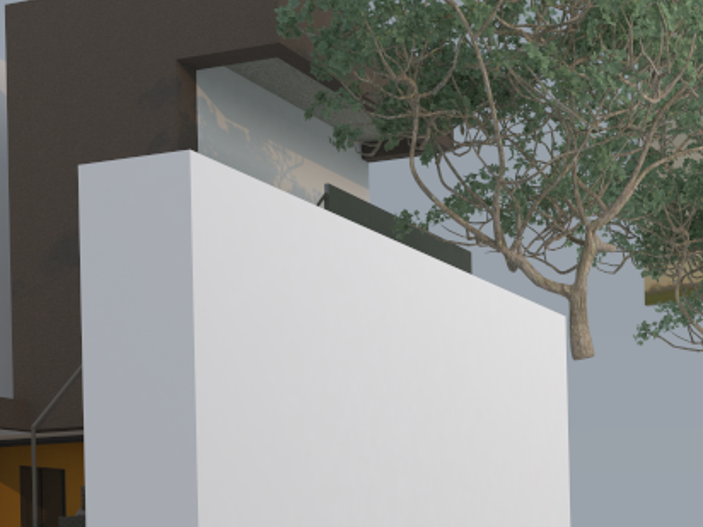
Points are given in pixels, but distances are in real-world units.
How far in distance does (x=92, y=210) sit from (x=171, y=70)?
304 inches

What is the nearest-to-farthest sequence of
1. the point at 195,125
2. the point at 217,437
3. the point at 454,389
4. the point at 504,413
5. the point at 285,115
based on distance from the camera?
1. the point at 217,437
2. the point at 454,389
3. the point at 504,413
4. the point at 195,125
5. the point at 285,115

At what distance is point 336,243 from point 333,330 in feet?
1.27

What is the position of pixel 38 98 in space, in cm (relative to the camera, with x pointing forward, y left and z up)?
(1402, 270, 139)

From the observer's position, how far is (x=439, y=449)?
7433 mm

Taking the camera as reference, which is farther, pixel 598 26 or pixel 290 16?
pixel 290 16

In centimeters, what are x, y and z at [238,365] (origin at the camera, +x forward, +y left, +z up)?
(581, 43, -39)

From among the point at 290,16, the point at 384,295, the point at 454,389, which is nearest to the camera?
the point at 384,295

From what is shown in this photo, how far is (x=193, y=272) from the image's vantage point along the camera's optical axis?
562cm

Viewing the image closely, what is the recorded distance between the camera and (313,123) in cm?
1555

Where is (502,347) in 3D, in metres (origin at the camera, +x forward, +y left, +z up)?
(8.35, -0.83, -0.45)

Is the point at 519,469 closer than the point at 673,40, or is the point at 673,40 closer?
the point at 519,469

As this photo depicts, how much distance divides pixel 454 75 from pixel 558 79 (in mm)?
1334

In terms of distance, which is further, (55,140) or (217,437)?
(55,140)

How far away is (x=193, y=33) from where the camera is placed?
13378 mm

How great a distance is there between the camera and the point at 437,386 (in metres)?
7.49

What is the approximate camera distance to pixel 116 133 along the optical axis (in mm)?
13582

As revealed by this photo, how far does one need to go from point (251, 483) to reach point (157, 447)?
1.42 ft

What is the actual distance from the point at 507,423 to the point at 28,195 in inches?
269

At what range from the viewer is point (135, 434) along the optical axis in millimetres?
5613

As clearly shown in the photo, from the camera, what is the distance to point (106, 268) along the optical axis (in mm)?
5783

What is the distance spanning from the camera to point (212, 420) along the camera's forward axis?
560cm

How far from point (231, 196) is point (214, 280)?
0.36 meters
